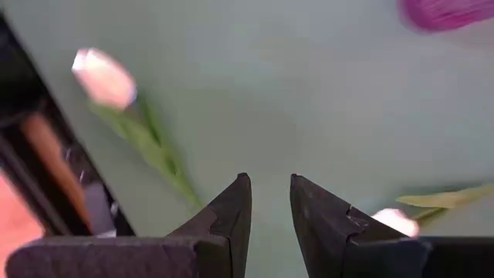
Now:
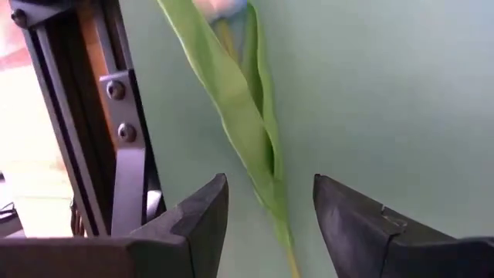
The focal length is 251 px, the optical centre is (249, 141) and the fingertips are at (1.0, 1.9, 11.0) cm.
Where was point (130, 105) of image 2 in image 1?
[85, 163]
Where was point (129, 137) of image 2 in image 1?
[89, 179]
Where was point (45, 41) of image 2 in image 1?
[2, 139]
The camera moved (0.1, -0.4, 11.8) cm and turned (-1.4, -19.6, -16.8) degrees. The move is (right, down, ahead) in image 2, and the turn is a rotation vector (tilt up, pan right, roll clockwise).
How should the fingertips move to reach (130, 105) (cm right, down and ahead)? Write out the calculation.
In image 1: (85, 163)
Lens distortion: small
With the camera's turn undone = (85, 163) rotated by (1.4, 19.6, 16.8) degrees = (189, 124)
Shift in x = 189 - 130 = 59 px
Pixels from centre = 189 - 249 = -60 px
Depth = (focal length × move right - pixels from centre × move ahead) / shift = (251 × 0.1 - (-60) × 11.8) / 59 = (25.1 - (-708)) / 59 = 733.1 / 59 = 12.4 cm
Right of the camera = (x - centre x) × depth / focal length = (130 - 249) × 12.4 / 251 = -5.9 cm
Down from the camera = (y - centre y) × depth / focal length = (105 - 141) × 12.4 / 251 = -1.8 cm
From the fingertips = (right, down, depth) - fingertips = (-5.9, -1.8, 12.4) - (1.0, 1.9, 11.0) = (-6.9, -3.7, 1.4) cm
Between the fingers? no
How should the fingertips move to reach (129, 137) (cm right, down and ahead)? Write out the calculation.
In image 1: (89, 179)
Lens distortion: small
With the camera's turn undone = (89, 179) rotated by (1.4, 19.6, 16.8) degrees = (188, 138)
Shift in x = 188 - 129 = 59 px
Pixels from centre = 188 - 249 = -61 px
Depth = (focal length × move right - pixels from centre × move ahead) / shift = (251 × 0.1 - (-61) × 11.8) / 59 = (25.1 - (-719.8)) / 59 = 744.9 / 59 = 12.6 cm
Right of the camera = (x - centre x) × depth / focal length = (129 - 249) × 12.6 / 251 = -6.0 cm
Down from the camera = (y - centre y) × depth / focal length = (137 - 141) × 12.6 / 251 = -0.2 cm
From the fingertips = (right, down, depth) - fingertips = (-6.0, -0.2, 12.6) - (1.0, 1.9, 11.0) = (-7.0, -2.1, 1.6) cm
Between the fingers? no
